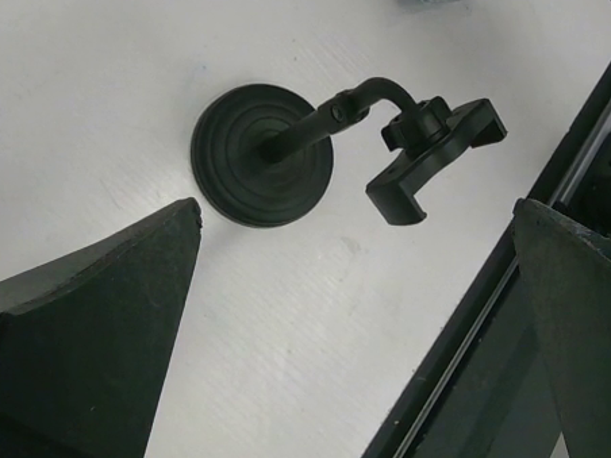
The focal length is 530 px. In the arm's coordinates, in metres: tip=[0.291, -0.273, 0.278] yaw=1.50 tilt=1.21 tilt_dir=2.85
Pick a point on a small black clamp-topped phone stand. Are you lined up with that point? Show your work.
Small black clamp-topped phone stand: pixel (260, 149)
Where the gripper would land if lowered vertically: (170, 258)
Offset right in the picture ≈ 0.054 m
Offset up in the picture ≈ 0.082 m
Picture right, in the arm's axes = (cos(yaw), sin(yaw)) = (cos(1.50), sin(1.50)) = (0.071, 0.997)
Picture up, in the arm's axes = (-sin(yaw), cos(yaw)) = (-0.997, 0.071)
Move = offset right × picture right + offset up × picture up = 0.054 × (0.071, 0.997) + 0.082 × (-0.997, 0.071) = (-0.078, 0.060) m
Target = tip + move = (0.291, -0.273) + (-0.078, 0.060) = (0.213, -0.213) m
Distance to move = √((-0.078)² + 0.060²) = 0.098 m
Lined up (within 0.02 m)? 0.098 ≥ 0.02, so no
